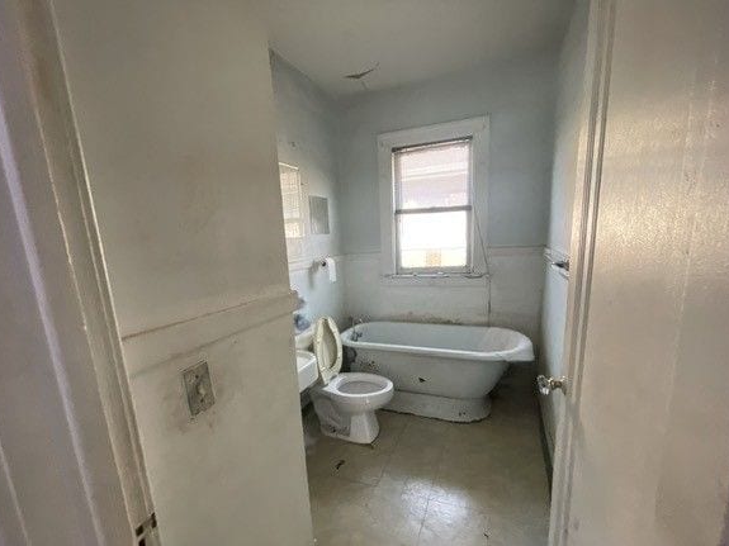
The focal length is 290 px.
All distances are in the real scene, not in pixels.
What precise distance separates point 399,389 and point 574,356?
177 cm

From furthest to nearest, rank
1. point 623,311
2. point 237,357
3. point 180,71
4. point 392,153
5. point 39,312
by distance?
point 392,153 → point 237,357 → point 180,71 → point 623,311 → point 39,312

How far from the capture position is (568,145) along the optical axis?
164 cm

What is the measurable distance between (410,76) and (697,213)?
2600 mm

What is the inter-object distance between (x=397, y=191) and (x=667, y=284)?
2528 millimetres

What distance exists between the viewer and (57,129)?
40 cm

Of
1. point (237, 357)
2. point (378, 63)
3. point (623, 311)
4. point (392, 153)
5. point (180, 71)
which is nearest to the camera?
point (623, 311)

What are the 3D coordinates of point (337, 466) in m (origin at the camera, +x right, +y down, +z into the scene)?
(-0.17, 1.23, 1.85)

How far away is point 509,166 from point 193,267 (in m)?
2.50

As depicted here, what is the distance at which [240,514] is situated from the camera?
2.63 ft

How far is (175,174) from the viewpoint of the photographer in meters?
0.64

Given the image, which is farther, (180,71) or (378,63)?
(378,63)

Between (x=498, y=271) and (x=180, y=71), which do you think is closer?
(x=180, y=71)

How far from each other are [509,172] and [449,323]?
1.42 meters

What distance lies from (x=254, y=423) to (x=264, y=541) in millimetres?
382

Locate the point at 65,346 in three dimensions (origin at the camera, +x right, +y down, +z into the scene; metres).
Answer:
(-0.39, 0.10, 0.39)

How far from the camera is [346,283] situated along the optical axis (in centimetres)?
303

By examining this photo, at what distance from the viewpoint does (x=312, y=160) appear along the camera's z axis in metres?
2.47

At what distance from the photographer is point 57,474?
1.27ft

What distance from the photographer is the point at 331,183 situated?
109 inches

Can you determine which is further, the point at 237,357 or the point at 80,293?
the point at 237,357

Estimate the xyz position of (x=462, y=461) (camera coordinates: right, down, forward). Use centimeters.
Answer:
(62, 119, 182)

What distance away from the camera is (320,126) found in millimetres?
2563
